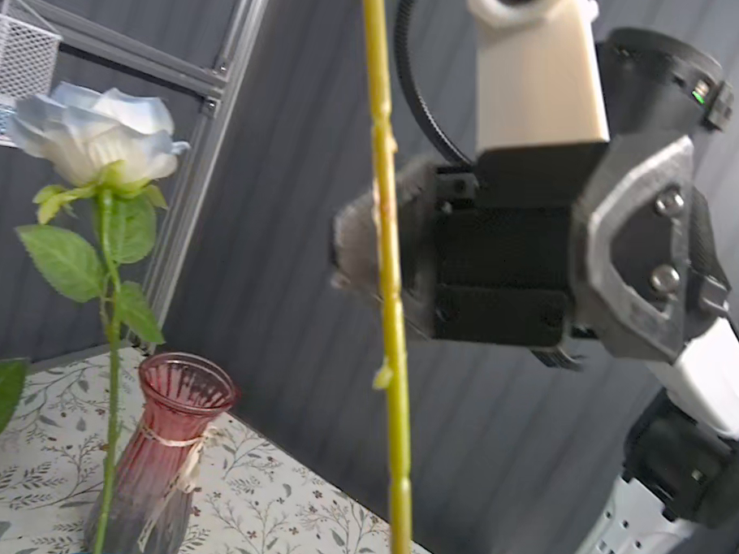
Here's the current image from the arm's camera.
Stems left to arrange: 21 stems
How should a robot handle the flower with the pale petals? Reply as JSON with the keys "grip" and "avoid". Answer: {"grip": "hold the stem gently", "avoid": "squeezing the petals or bending the stem"}
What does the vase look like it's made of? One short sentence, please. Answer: The vase appears to be made of glass.
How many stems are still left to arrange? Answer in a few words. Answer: 21 stems
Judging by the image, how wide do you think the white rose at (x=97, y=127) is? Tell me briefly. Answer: The white rose at (x=97, y=127) measures 5.6 centimetres across.
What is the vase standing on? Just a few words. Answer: On a surface with a leafy print
